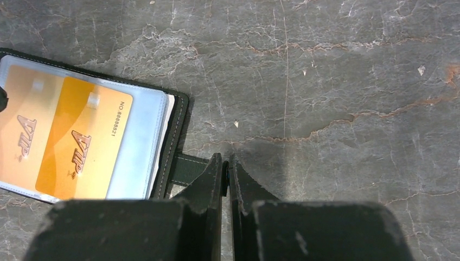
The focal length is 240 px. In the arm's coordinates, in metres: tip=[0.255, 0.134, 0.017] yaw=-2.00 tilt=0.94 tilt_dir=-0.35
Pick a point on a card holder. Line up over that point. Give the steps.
Card holder: at (181, 100)
Spot straight below the gripper: (228, 156)
Gap right in the picture: about -0.033 m
Gap up in the picture: about 0.038 m
Picture right, in the arm's axes = (cos(yaw), sin(yaw)) = (cos(-2.00), sin(-2.00)) = (-0.416, -0.909)
Picture up, in the arm's axes = (-sin(yaw), cos(yaw)) = (0.909, -0.416)
Move = gap right * picture right + gap up * picture up = -0.033 * (-0.416, -0.909) + 0.038 * (0.909, -0.416) = (0.048, 0.014) m
Target = tip + move = (0.255, 0.134) + (0.048, 0.014) = (0.303, 0.148) m
Distance to move = sqrt(0.048^2 + 0.014^2) = 0.050 m
Lined up already (within 0.02 m)? 0.050 >= 0.02, so no
